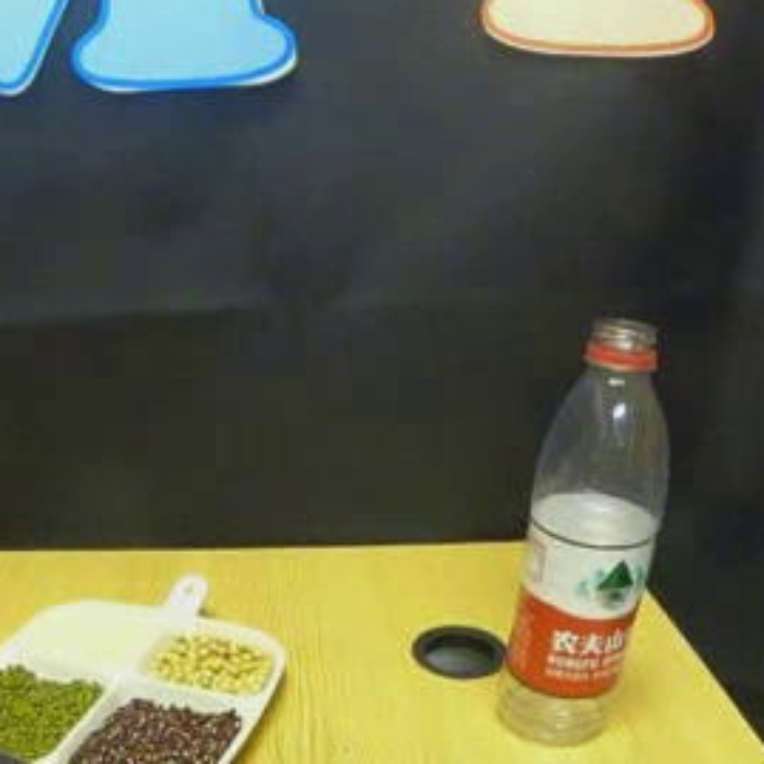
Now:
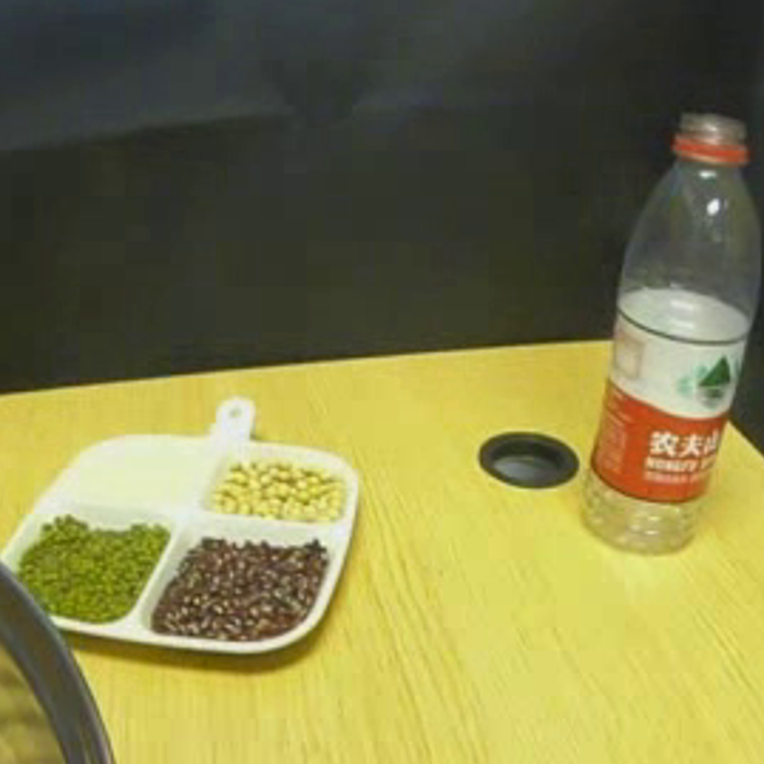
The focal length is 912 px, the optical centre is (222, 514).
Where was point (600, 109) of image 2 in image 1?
[570, 307]
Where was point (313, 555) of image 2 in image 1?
[228, 722]
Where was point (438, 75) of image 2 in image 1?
[417, 272]
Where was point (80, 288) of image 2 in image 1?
[73, 454]
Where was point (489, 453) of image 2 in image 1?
[425, 643]
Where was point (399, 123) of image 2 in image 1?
[377, 318]
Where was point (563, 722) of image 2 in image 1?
out of view
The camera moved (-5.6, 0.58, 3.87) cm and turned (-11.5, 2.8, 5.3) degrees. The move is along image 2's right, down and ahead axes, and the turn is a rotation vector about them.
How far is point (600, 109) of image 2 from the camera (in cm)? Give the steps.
Same point in image 1: (570, 307)
Lens distortion: too large to triangulate
Depth by eye ≈ 52.2 cm
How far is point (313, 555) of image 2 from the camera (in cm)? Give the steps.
Same point in image 1: (228, 722)
Lens distortion: too large to triangulate
Depth by eye ≈ 42.0 cm
